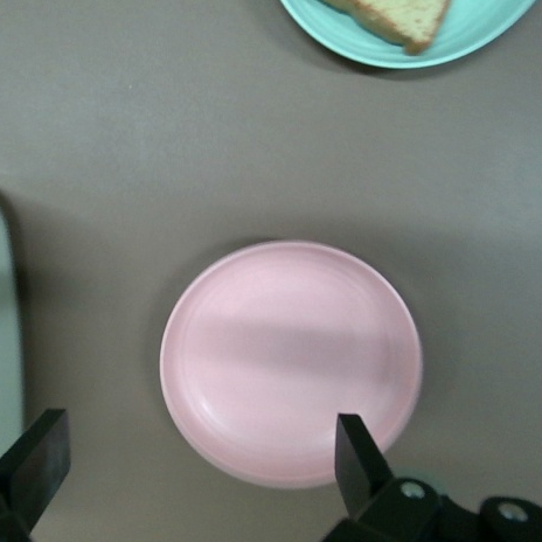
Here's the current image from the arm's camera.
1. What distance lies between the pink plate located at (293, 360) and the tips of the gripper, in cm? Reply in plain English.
Approximately 21.2 centimetres.
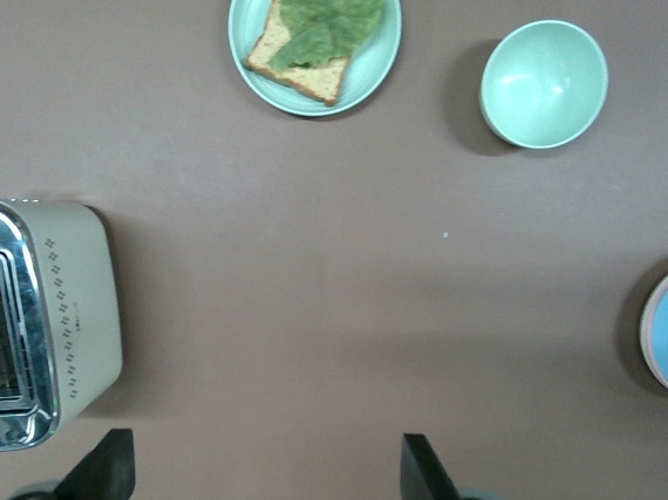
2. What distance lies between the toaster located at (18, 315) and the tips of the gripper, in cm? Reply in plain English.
Approximately 36.9 centimetres.
